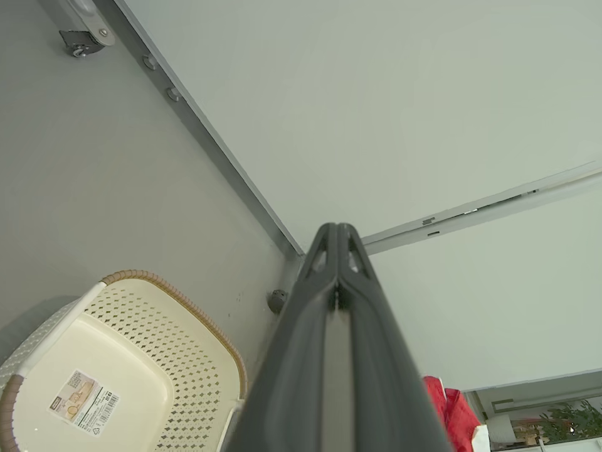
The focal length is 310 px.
Which is nearer to us in this shot, the point at (x=436, y=77) or the point at (x=512, y=397)?
=> the point at (x=436, y=77)
Out of the point at (x=568, y=41) and the point at (x=291, y=228), which is closer in?
=> the point at (x=568, y=41)
which one closer to camera, the point at (x=601, y=305) or the point at (x=436, y=360)?
=> the point at (x=601, y=305)
The point at (x=462, y=261) — depth? Give it in m.
=> 0.917 metres
What's the as-the-crow-flies distance from the point at (x=462, y=261) to the point at (x=512, y=397)? Give it in m.
=> 4.430 metres
